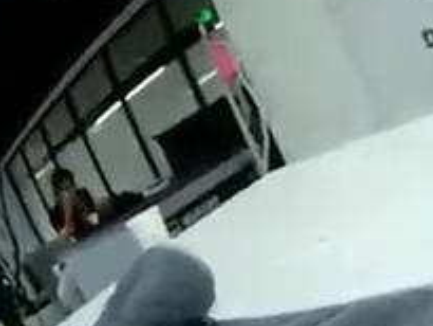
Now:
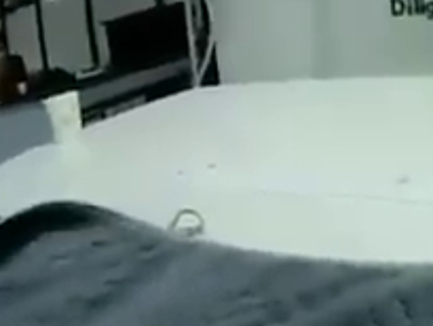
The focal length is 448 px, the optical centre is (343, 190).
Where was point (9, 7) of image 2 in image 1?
[57, 146]
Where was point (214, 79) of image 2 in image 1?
[279, 161]
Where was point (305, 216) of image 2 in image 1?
out of view
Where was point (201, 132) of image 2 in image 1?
[293, 213]
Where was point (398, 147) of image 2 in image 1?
out of view
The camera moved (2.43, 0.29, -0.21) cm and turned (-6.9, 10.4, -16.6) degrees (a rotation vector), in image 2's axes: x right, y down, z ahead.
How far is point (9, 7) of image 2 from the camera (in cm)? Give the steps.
Match in image 1: (57, 146)
Lens distortion: too large to triangulate
Depth ≈ 386.7 cm
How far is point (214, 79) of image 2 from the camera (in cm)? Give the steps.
Match in image 1: (279, 161)
Lens distortion: too large to triangulate
Depth ≈ 274.8 cm
